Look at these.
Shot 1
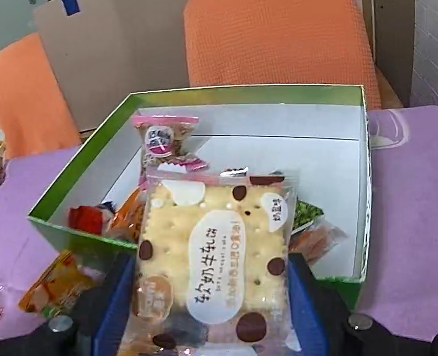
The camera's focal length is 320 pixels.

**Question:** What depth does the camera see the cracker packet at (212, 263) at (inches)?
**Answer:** About 5 in from the camera.

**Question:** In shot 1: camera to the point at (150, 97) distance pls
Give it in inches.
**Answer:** Looks like 15 in.

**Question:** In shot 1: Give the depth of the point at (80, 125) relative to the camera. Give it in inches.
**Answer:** 33 in or so.

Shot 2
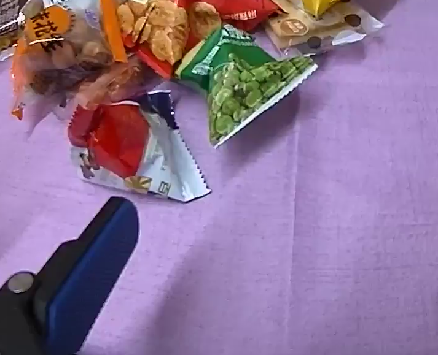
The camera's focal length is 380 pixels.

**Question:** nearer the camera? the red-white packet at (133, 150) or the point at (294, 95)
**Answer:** The red-white packet at (133, 150) is nearer.

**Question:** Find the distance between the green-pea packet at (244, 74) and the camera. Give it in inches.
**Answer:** Roughly 6 in.

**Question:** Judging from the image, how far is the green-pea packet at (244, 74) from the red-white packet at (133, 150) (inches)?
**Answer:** About 2 in apart.

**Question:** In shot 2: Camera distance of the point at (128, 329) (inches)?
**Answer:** The camera is 6 in from the point at (128, 329).

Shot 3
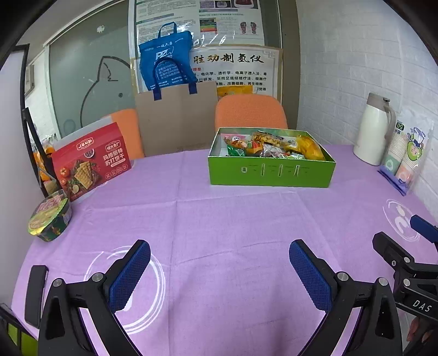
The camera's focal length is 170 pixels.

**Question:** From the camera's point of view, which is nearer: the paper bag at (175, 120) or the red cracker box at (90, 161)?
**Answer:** It's the red cracker box.

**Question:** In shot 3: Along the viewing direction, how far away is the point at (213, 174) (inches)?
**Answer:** Looks like 14 in.

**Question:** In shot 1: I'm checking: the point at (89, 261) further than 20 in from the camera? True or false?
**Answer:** False

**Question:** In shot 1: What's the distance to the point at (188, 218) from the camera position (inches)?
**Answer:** Close to 5 in.

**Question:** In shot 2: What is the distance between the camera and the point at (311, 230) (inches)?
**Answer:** It's roughly 6 in from the lens.

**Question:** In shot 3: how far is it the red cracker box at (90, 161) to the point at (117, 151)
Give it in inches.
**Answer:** I get 3 in.

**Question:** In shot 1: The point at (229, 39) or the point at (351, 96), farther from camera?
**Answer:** The point at (229, 39).

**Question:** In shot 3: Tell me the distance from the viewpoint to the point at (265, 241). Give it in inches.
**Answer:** Its depth is about 10 in.

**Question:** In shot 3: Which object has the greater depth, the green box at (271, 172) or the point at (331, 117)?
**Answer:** My answer is the point at (331, 117).

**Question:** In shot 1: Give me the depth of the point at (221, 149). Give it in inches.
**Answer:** 15 in or so.

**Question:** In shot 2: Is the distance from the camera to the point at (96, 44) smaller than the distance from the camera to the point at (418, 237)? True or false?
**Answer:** False

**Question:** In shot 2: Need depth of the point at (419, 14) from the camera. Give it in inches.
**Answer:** Close to 9 in.

